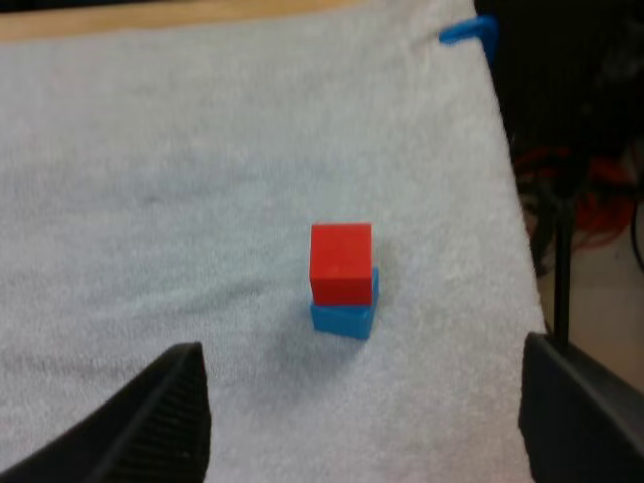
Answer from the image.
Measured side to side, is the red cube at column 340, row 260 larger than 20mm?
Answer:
yes
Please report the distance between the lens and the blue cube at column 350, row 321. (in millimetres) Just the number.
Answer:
416
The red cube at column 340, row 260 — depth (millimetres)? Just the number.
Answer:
385
